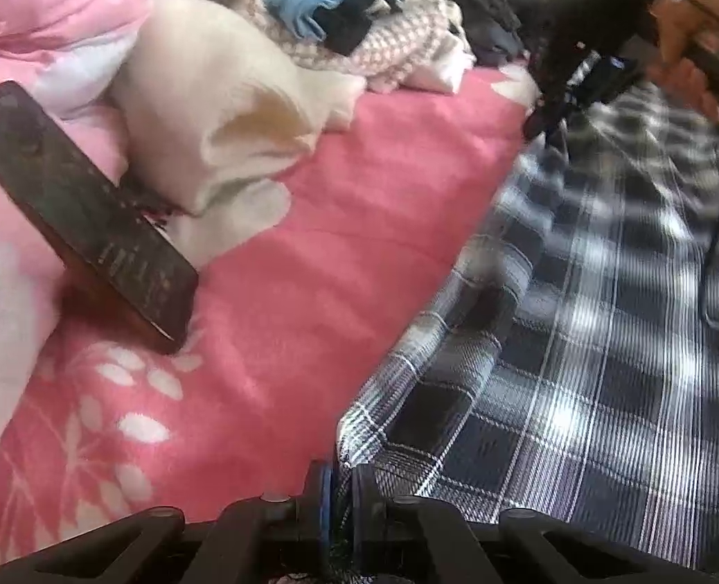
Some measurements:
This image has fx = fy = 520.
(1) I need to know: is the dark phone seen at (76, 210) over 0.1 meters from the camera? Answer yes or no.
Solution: yes
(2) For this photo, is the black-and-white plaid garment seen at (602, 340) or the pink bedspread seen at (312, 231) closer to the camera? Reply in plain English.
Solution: Should be the black-and-white plaid garment.
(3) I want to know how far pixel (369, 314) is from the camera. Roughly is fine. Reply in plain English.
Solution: It's 0.23 meters away.
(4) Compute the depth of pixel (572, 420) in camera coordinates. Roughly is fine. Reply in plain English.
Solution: About 0.18 meters.
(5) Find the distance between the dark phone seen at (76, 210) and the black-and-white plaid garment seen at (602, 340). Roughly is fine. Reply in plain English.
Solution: Looks like 0.24 meters.
